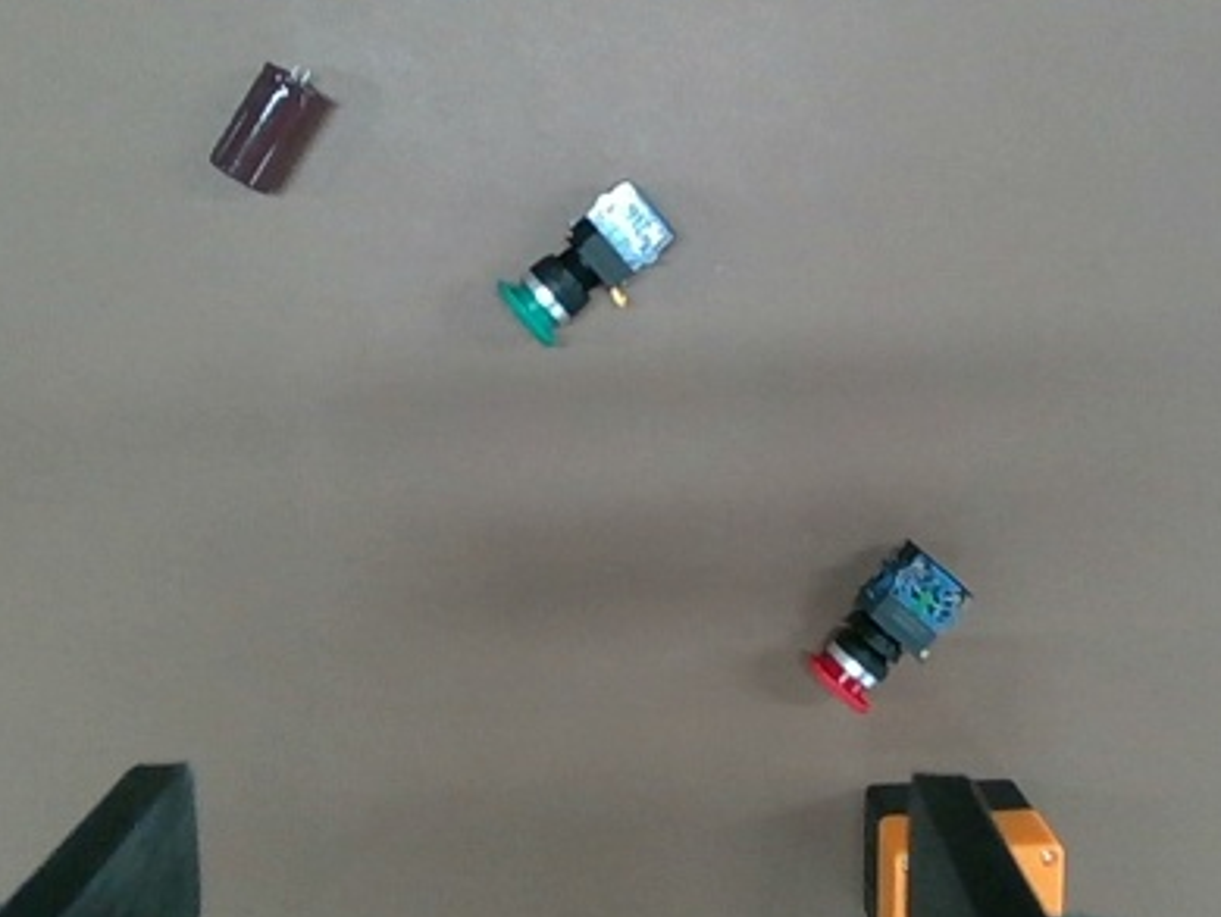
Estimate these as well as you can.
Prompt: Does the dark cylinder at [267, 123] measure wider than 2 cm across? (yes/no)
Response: Yes

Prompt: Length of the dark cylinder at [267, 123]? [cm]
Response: About 5.6 cm

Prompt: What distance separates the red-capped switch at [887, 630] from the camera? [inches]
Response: About 22.1 in

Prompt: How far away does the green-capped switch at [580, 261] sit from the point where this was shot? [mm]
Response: About 536 mm

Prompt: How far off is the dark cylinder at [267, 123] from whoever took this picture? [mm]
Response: About 521 mm

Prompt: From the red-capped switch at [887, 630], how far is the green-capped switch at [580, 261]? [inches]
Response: About 8.7 in

